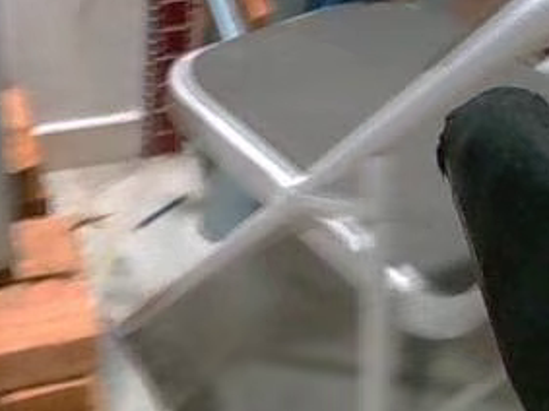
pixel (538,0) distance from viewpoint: 437 mm
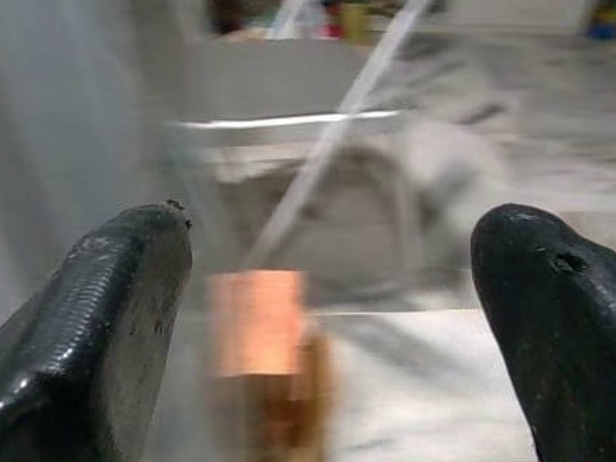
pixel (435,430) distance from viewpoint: 945 mm
